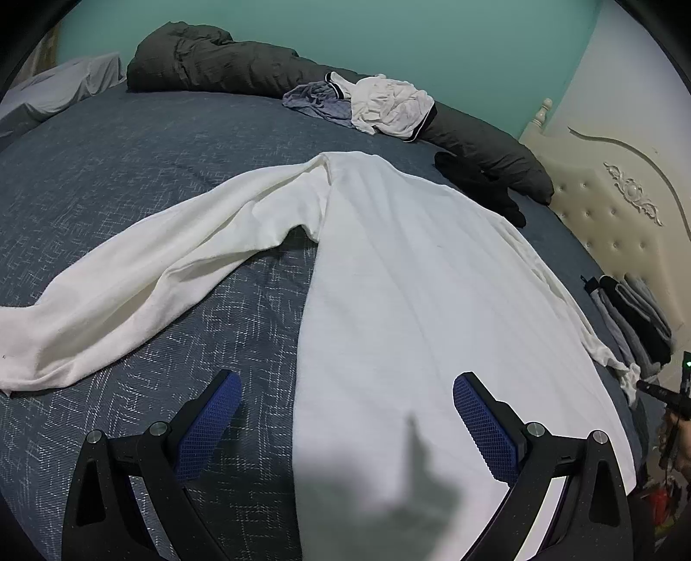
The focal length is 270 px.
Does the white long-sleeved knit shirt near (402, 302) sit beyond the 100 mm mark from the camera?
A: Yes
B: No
A
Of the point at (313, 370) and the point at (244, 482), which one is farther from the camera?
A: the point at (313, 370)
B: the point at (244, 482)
A
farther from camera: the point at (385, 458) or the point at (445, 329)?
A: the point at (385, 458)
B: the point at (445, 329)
B
